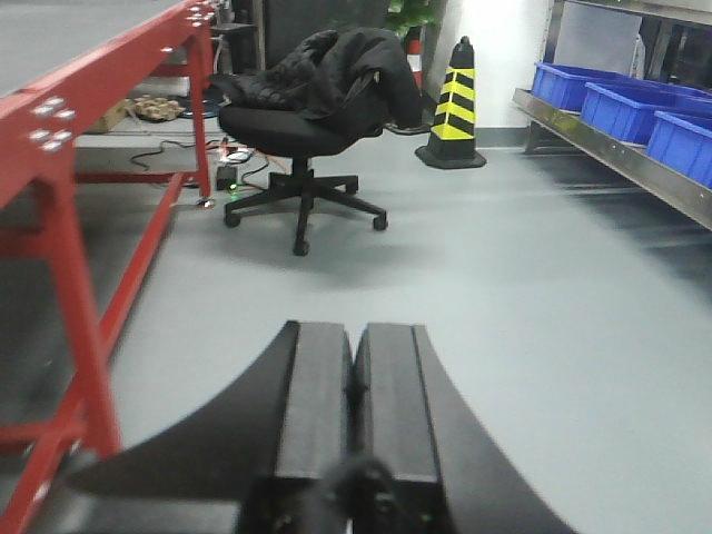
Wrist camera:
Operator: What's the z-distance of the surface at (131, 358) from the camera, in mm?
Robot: Roughly 1461 mm.
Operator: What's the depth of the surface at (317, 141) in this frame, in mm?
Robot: The depth is 1715 mm.
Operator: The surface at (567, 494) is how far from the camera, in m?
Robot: About 1.225 m from the camera.
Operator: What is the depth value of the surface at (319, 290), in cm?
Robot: Looks like 176.8 cm.
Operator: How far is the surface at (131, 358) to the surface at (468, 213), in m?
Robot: approx 1.476 m
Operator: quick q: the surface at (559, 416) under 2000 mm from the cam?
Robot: Yes
